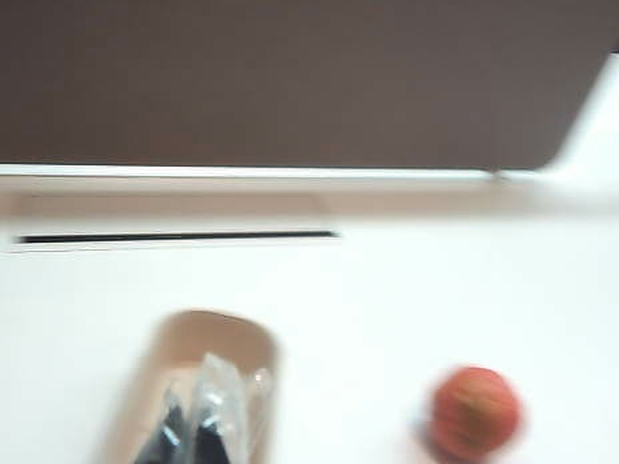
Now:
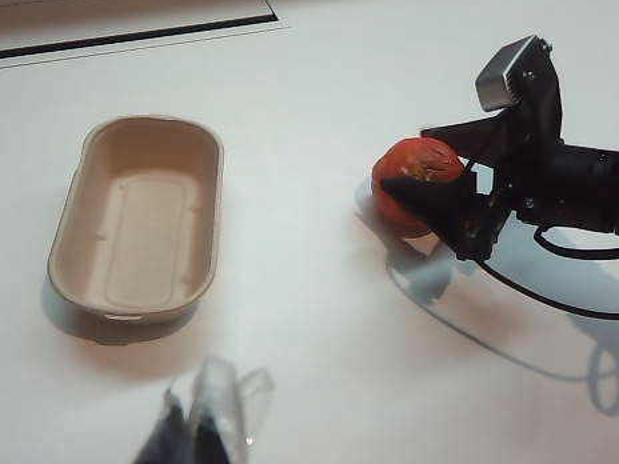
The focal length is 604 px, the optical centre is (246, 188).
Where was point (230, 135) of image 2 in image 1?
[290, 340]
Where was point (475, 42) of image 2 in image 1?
[525, 279]
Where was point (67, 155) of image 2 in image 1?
[131, 339]
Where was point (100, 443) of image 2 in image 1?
out of view
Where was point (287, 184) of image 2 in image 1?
[343, 398]
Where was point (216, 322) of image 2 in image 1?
out of view
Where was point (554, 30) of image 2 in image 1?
[601, 277]
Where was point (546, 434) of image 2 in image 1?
out of view
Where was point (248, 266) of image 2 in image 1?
out of view
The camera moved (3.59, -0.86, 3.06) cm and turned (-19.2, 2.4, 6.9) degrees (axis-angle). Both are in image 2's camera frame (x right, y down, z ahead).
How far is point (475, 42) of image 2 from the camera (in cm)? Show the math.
Match in image 1: (525, 279)
Lens distortion: small
Corrected for the turn = (525, 279) rotated by (19.2, -2.4, -6.9) degrees = (495, 42)
Shift in x = 495 - 475 = 20 px
Pixels from centre = 495 - 246 = 249 px
Depth = (focal length * move right - pixels from centre * move ahead) / shift = (604 * 3.59 - 249 * 3.06) / 20 = (2168.36 - 761.94) / 20 = 1406.42 / 20 = 70.3 cm
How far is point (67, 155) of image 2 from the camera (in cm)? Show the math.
Match in image 1: (131, 339)
Lens distortion: small
Corrected for the turn = (131, 339) rotated by (19.2, -2.4, -6.9) degrees = (115, 148)
Shift in x = 115 - 67 = 48 px
Pixels from centre = 115 - 246 = -131 px
Depth = (focal length * move right - pixels from centre * move ahead) / shift = (604 * 3.59 - (-131) * 3.06) / 48 = (2168.36 - (-400.86)) / 48 = 2569.22 / 48 = 53.5 cm
